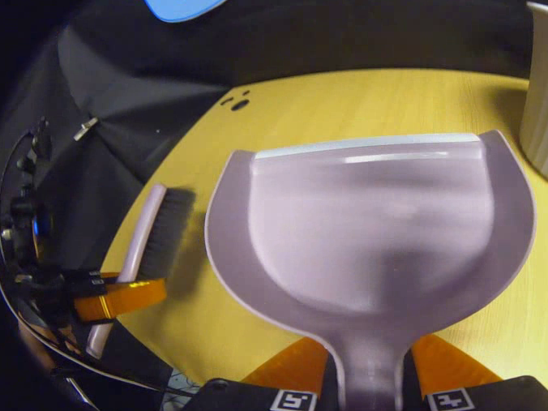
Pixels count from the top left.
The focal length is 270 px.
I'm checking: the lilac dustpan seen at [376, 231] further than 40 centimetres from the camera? no
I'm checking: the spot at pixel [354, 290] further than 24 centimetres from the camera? no
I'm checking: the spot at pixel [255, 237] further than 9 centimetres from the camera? yes
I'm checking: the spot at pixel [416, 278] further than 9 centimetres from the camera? yes
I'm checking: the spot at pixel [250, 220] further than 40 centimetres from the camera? no
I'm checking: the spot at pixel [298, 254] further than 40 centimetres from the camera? no
